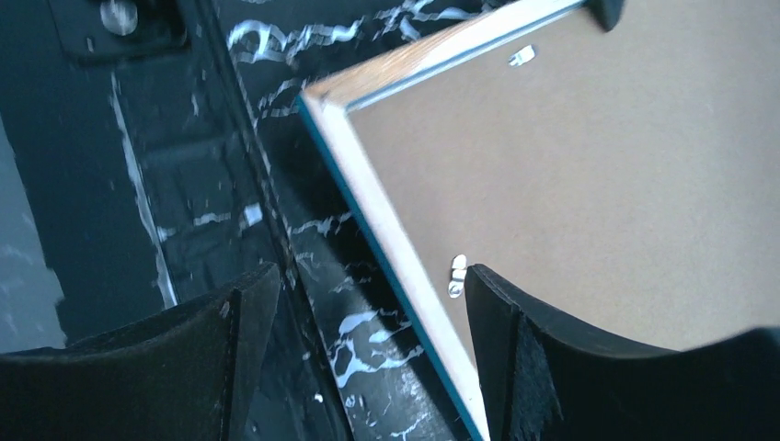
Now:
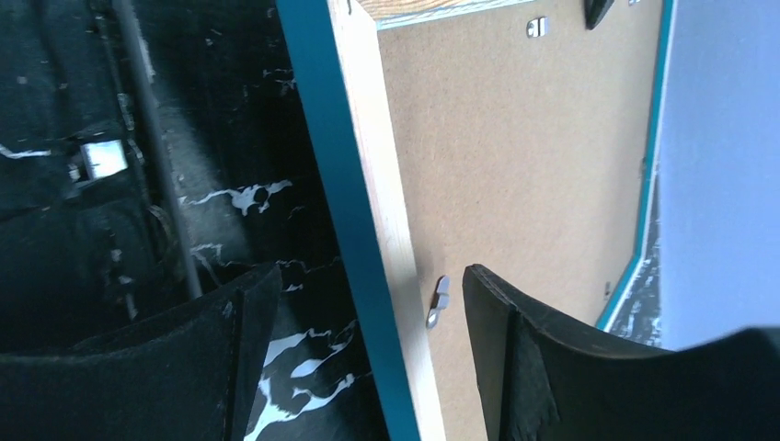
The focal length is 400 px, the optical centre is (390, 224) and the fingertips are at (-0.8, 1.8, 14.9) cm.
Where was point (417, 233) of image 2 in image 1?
[418, 227]
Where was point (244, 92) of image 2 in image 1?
[318, 165]
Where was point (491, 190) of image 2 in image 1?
[500, 188]
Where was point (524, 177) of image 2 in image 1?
[546, 173]
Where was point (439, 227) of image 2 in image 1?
[443, 219]
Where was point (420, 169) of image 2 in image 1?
[412, 182]
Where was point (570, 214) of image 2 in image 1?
[644, 199]
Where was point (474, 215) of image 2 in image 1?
[484, 209]
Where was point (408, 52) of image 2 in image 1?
[381, 115]
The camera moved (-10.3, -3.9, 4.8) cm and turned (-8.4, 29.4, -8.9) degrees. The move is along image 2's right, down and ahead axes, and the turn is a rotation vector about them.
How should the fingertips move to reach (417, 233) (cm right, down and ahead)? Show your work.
In image 1: (418, 227)
Lens distortion: small
With the camera's turn undone = (418, 227) rotated by (8.4, -29.4, 8.9) degrees = (204, 151)
Parallax in x = 204 - 417 = -213 px
Pixels from centre = 204 - 390 = -186 px
Depth = (focal length * move right - pixels from centre * move ahead) / parallax = (400 * (-10.3) - (-186) * 4.8) / (-213) = (-4120 - (-892.8)) / (-213) = -3227.2 / (-213) = 15.2 cm
Right of the camera = (x - centre x) * depth / focal length = (417 - 390) * 15.2 / 400 = 1.0 cm
Down from the camera = (y - centre y) * depth / focal length = (233 - 224) * 15.2 / 400 = 0.3 cm
Offset = (right, down, depth) - fingertips = (1.0, 0.3, 15.2) - (-0.8, 1.8, 14.9) = (1.8, -1.5, 0.3) cm
Between the fingers? maybe
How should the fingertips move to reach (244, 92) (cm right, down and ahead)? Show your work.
In image 1: (318, 165)
Lens distortion: small
With the camera's turn undone = (318, 165) rotated by (8.4, -29.4, 8.9) degrees = (71, 43)
Parallax in x = 71 - 244 = -173 px
Pixels from centre = 71 - 390 = -319 px
Depth = (focal length * move right - pixels from centre * move ahead) / parallax = (400 * (-10.3) - (-319) * 4.8) / (-173) = (-4120 - (-1531.2)) / (-173) = -2588.8 / (-173) = 15.0 cm
Right of the camera = (x - centre x) * depth / focal length = (244 - 390) * 15.0 / 400 = -5.5 cm
Down from the camera = (y - centre y) * depth / focal length = (92 - 224) * 15.0 / 400 = -5.0 cm
Offset = (right, down, depth) - fingertips = (-5.5, -5.0, 15.0) - (-0.8, 1.8, 14.9) = (-4.7, -6.8, 0.1) cm
Between the fingers? no
